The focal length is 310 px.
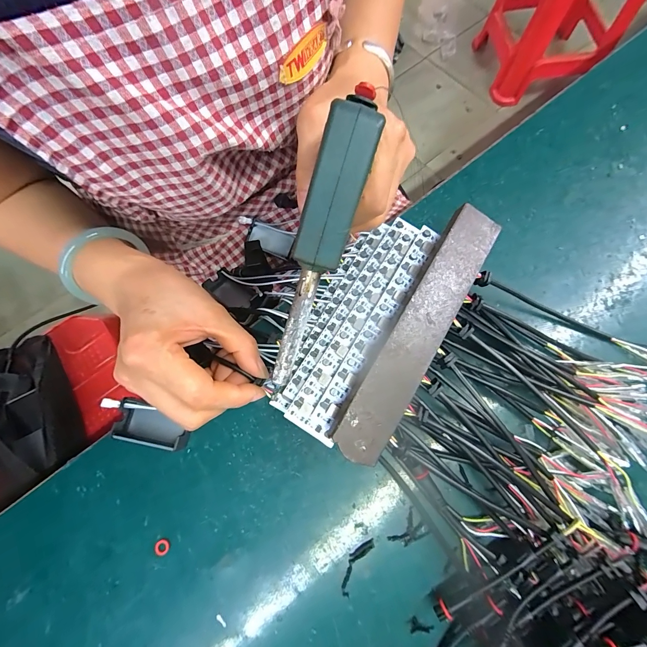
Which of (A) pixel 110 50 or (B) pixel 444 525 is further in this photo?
(B) pixel 444 525

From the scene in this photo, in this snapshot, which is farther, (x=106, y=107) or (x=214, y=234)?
(x=214, y=234)

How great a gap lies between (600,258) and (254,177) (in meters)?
0.312

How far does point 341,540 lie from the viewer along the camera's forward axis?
0.710ft

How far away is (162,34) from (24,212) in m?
0.222

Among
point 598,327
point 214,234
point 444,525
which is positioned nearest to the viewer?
point 444,525

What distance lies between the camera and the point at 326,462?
23.1cm

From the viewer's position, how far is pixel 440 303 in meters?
0.216

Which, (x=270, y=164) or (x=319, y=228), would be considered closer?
(x=319, y=228)

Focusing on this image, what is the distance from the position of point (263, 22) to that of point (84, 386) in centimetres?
53.0

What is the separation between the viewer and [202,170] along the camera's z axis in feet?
0.667

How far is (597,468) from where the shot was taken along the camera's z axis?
213mm

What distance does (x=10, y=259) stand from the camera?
3.784 ft

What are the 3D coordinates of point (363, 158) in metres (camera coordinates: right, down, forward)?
(0.020, -0.081, 0.151)

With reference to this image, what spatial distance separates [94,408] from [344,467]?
0.436 m

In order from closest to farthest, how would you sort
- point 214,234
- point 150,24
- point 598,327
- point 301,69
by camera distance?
point 150,24, point 301,69, point 598,327, point 214,234

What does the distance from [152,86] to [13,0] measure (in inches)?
2.11

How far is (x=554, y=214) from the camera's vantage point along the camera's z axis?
282 mm

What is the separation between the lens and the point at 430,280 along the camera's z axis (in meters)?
0.217

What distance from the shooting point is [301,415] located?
8.50 inches

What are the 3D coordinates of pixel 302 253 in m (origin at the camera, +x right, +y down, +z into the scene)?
(-0.011, -0.038, 0.168)

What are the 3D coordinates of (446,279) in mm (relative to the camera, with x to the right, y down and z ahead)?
(89, -32, 221)

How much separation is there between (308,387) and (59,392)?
43.4 centimetres
